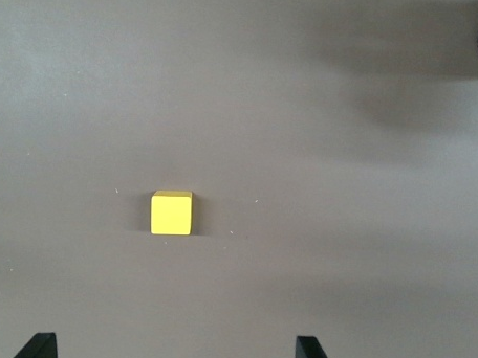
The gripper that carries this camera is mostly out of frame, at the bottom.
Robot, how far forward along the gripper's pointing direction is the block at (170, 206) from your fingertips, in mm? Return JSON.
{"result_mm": 340}

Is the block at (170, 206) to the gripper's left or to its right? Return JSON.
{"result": "left"}

